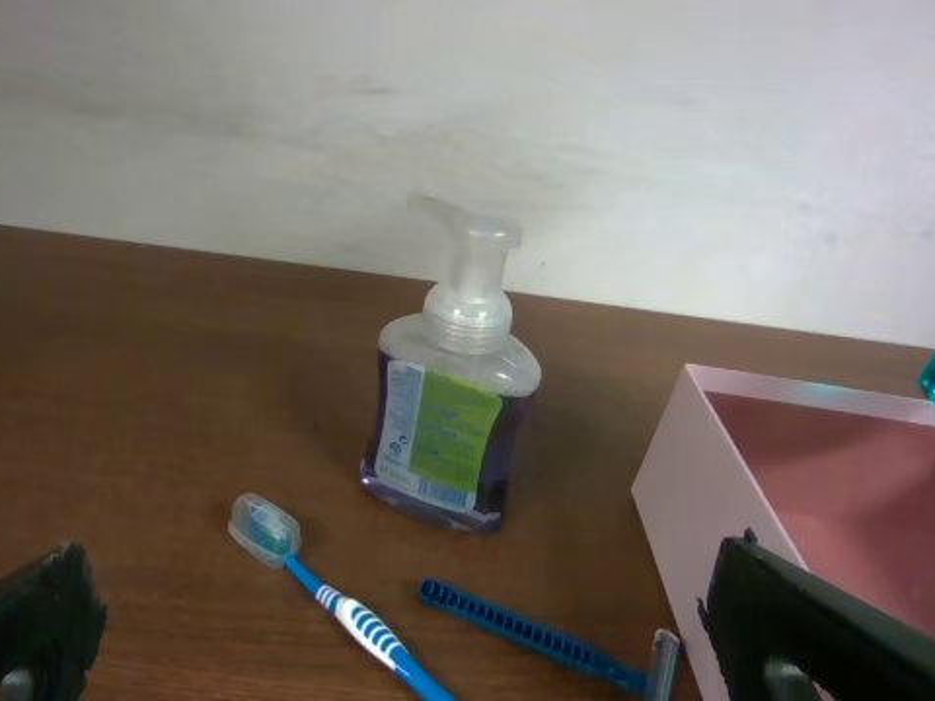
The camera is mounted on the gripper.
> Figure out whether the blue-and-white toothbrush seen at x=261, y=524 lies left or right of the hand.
left
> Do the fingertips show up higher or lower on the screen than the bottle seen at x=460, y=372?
In the photo, the fingertips appear lower than the bottle seen at x=460, y=372.
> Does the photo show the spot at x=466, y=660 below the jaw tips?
Yes.
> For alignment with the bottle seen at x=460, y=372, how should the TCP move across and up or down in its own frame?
The alignment correction needed for the bottle seen at x=460, y=372 in the gripper's own frame is 0.024 metres right and 0.064 metres down.
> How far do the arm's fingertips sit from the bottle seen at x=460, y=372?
Around 0.198 metres to the bottle seen at x=460, y=372.
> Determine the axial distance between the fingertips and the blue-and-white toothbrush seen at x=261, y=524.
0.163 metres along the approach axis.
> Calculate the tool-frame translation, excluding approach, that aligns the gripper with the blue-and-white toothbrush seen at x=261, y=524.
It's 0.070 metres left and 0.134 metres down in the gripper's frame.
